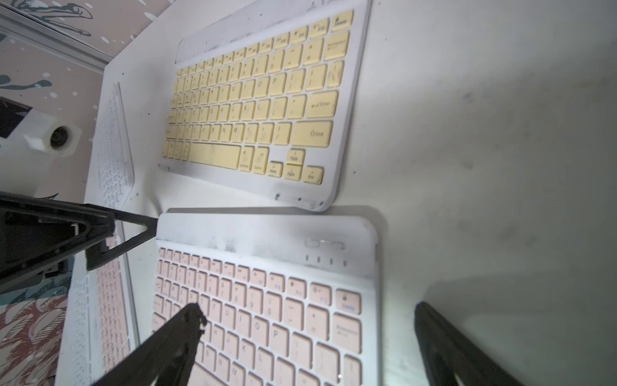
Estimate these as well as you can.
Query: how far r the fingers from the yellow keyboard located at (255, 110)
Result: I estimate 13.9 cm.
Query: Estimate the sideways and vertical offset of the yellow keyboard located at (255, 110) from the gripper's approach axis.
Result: Move the gripper 4.2 cm to the left and 6.4 cm up.
